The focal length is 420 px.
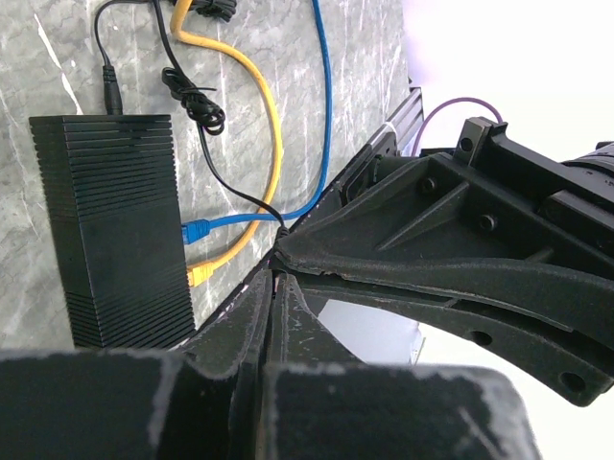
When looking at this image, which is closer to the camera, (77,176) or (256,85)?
(77,176)

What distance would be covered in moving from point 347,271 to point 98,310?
0.137 meters

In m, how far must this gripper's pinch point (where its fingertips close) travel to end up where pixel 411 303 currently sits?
0.049

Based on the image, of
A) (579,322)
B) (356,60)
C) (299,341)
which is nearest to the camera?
(299,341)

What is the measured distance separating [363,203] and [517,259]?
0.059 m

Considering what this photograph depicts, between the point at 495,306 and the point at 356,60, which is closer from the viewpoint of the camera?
the point at 495,306

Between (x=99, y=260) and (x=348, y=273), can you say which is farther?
(x=99, y=260)

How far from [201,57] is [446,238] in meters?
0.223

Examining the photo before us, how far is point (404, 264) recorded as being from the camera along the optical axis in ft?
0.478

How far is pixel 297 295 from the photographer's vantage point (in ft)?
0.383

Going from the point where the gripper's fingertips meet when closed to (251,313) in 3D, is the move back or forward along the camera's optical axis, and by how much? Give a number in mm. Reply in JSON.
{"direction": "back", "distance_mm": 49}

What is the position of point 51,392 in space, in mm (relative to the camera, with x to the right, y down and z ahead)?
(-20, 13, 32)

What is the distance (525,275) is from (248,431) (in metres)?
0.112

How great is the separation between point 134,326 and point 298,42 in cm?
30.7

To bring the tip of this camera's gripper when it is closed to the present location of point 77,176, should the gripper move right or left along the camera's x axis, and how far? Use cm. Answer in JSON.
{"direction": "left", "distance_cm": 9.8}

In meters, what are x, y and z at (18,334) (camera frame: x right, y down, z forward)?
(-0.143, 0.052, 0.199)

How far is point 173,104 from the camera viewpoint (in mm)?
272

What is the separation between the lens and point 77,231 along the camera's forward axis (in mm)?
197

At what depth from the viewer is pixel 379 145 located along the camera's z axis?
60.7cm

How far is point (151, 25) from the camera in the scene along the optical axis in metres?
0.252

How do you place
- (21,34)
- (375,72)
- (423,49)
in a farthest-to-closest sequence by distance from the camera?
(423,49) > (375,72) > (21,34)

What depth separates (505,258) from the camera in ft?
0.502

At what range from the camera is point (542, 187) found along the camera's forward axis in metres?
0.159

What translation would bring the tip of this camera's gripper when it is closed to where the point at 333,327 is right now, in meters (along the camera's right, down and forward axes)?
(0.043, 0.102, 0.364)

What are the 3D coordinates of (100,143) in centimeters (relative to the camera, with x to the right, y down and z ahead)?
(-10.1, -4.3, 20.0)

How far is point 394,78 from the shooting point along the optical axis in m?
0.654

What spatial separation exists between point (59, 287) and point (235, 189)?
156 millimetres
